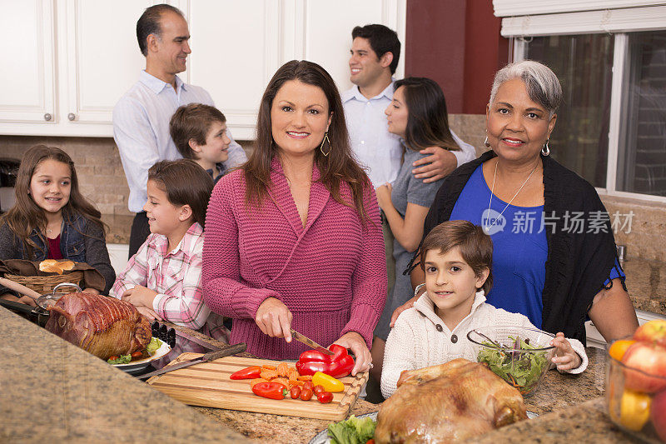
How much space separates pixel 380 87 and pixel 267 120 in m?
1.73

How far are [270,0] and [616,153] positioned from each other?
2024 mm

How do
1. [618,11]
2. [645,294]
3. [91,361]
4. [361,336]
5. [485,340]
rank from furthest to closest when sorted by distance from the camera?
1. [618,11]
2. [645,294]
3. [361,336]
4. [485,340]
5. [91,361]

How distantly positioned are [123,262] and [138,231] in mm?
884

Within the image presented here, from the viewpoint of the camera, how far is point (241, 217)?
1732 millimetres

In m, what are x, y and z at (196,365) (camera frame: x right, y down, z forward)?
(-0.27, 0.29, 1.34)

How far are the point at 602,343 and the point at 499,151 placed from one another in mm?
1494

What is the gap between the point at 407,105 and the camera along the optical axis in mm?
2889

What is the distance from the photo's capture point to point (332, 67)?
3.72m

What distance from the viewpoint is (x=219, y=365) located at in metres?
1.35

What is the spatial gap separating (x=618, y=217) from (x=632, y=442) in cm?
271

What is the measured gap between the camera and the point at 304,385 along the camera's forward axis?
1.25m

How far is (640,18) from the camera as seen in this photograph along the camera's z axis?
9.88 ft

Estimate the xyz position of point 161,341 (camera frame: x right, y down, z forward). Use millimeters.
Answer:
(-378, 265, 1468)

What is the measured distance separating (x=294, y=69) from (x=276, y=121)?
0.15 m

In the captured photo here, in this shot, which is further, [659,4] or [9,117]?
[9,117]

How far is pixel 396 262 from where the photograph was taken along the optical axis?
3.12 metres

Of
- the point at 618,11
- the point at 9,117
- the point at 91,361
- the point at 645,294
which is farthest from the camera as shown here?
the point at 9,117

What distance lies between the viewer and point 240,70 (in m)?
3.82

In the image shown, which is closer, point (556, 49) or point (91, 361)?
point (91, 361)

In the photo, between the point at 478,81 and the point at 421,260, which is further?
the point at 478,81

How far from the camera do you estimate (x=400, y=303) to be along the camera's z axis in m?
3.00

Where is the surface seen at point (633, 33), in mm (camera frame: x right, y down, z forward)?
(1431, -894, 3158)
